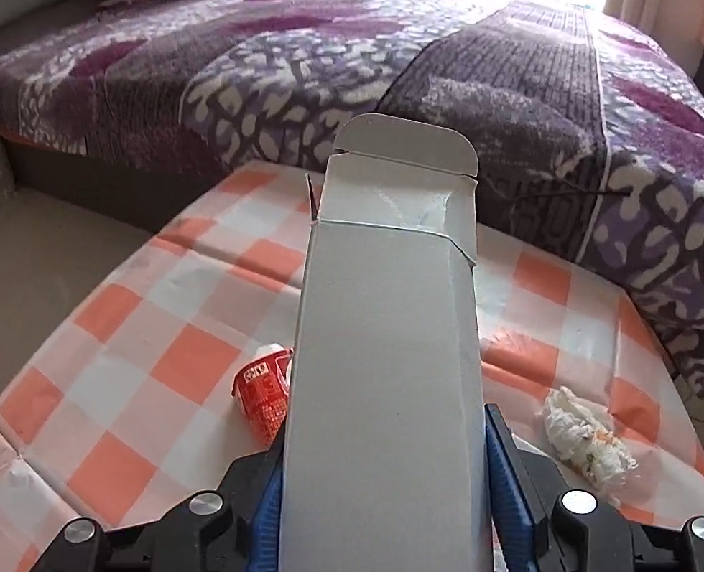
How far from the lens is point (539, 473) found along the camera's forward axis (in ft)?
0.269

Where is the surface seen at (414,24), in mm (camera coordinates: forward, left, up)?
(718, -106, 492)

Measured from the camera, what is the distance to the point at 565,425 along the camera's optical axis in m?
0.257

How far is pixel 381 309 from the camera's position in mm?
115

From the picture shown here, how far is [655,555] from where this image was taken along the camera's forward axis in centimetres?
5.5

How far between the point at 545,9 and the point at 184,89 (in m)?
1.139

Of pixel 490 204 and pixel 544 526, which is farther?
pixel 490 204

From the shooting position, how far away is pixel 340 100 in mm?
487

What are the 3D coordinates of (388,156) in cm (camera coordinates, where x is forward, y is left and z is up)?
(15.2, -1.2, 4.6)

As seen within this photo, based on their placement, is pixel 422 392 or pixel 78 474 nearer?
pixel 422 392

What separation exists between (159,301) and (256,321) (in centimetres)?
9.6

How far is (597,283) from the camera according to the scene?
1.316 ft

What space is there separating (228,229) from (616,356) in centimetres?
38.0

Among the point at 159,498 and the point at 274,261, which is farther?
the point at 274,261

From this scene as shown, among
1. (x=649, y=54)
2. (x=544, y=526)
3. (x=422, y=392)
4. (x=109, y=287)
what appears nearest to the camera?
(x=544, y=526)

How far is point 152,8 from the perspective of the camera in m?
1.101

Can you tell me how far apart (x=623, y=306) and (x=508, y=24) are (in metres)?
0.742

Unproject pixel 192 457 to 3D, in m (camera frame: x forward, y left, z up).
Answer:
(0.273, 0.112, -0.115)

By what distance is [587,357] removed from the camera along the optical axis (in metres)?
0.323

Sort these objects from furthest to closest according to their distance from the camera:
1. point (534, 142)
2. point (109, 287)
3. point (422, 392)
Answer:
point (534, 142)
point (109, 287)
point (422, 392)

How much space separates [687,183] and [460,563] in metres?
0.483

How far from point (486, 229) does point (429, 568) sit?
0.401m

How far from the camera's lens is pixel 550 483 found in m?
0.079
